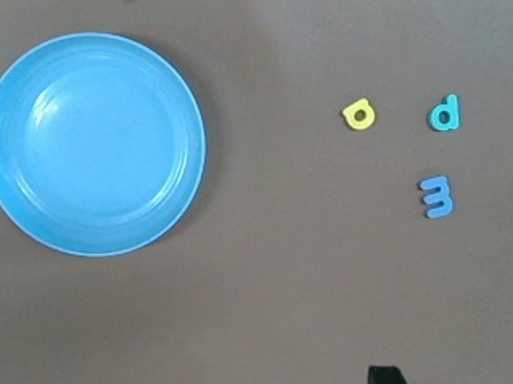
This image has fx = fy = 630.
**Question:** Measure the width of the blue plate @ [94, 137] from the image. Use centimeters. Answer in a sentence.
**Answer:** The estimated width of the blue plate @ [94, 137] is 19.8 centimeters.

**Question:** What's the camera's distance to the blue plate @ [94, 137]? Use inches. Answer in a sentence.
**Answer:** The range from the camera to the blue plate @ [94, 137] is 22.2 inches.

